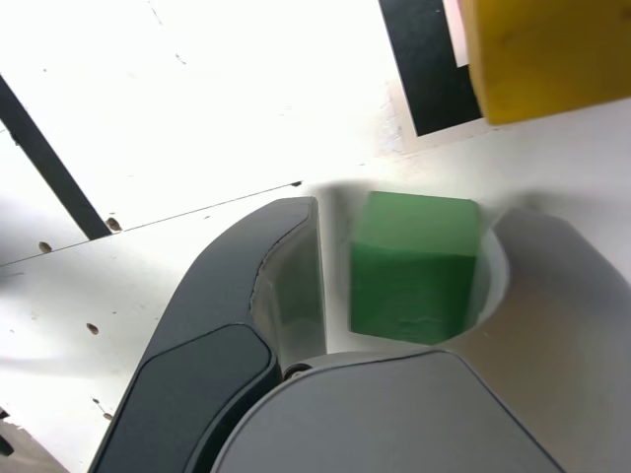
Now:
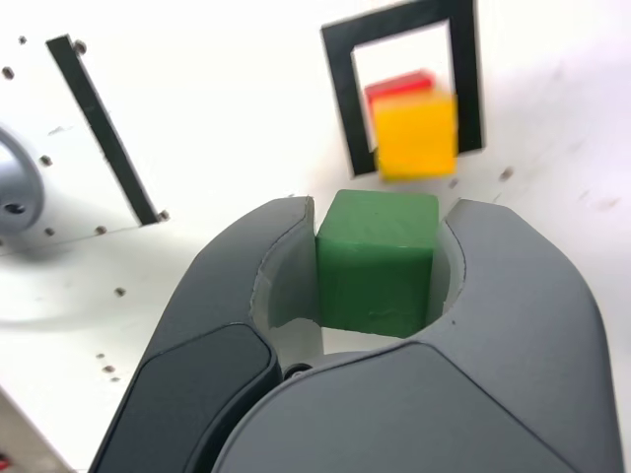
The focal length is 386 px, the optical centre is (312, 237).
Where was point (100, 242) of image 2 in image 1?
[49, 263]
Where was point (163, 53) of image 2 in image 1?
out of view
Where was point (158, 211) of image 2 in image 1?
[104, 219]
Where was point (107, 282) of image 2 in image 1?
[75, 315]
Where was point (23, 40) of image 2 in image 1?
out of view
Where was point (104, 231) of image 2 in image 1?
[49, 248]
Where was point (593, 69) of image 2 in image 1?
out of view
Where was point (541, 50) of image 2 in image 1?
out of view
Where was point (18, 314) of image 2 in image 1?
[0, 347]
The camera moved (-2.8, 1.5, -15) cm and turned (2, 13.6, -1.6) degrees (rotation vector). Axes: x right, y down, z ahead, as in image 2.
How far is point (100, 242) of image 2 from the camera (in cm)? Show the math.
Match in image 1: (49, 263)
Lens distortion: small
Without the rotation = (49, 263) rotated by (-2, -13.6, 1.6) degrees = (-117, 274)
Shift in x = -117 − 100 = -217 px
Pixels from centre = -117 − 312 = -429 px
Depth = (focal length × move right − pixels from centre × move ahead) / shift = (386 × (-2.8) − (-429) × (-15)) / (-217) = (-1080.8 − 6435) / (-217) = -7515.8 / (-217) = 34.6 cm
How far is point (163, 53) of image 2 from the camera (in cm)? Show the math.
Match in image 1: out of view, so can't triangulate
Depth ≈ 26.6 cm
